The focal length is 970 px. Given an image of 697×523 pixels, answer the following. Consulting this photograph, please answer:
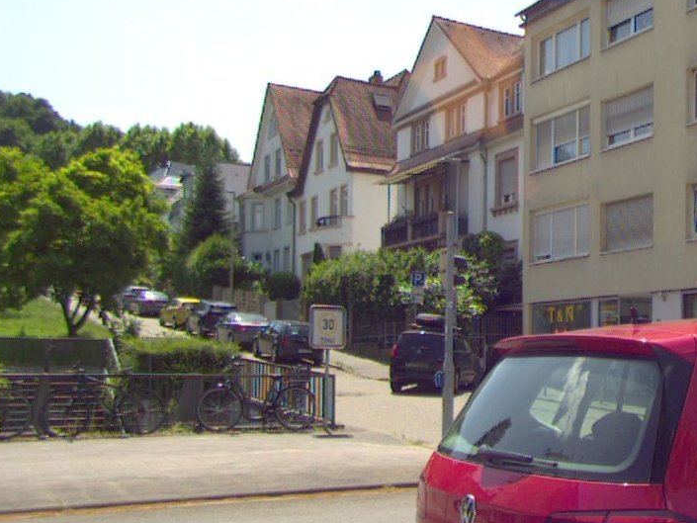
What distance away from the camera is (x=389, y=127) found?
2275 inches

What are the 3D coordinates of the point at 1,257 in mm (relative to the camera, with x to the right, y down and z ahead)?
(-10023, -34, 31748)

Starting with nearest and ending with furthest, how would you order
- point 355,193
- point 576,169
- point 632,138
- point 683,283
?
point 683,283
point 632,138
point 576,169
point 355,193

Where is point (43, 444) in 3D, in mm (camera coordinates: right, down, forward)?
(-3759, 2246, 13233)

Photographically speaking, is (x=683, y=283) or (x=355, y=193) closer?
(x=683, y=283)

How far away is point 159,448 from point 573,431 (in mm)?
10916

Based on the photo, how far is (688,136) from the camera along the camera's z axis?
80.8 ft

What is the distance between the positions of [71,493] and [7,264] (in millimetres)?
24718

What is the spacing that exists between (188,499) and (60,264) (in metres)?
23.0

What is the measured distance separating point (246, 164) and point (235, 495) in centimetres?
6399

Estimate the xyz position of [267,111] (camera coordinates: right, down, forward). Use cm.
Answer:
(-516, -978, 7010)

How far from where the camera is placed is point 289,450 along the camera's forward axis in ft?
40.3

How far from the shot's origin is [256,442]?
44.4 ft

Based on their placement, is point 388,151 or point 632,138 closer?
point 632,138

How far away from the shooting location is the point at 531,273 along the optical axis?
31.7m

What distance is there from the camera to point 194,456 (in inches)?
462

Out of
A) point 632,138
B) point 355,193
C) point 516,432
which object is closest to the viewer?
point 516,432

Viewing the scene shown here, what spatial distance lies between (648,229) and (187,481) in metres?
19.3

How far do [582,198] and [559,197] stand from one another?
1338mm

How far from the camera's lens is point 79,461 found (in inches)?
452

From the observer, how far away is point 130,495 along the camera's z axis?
9.31 m

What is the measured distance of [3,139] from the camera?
114 feet

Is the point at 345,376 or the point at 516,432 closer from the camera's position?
the point at 516,432
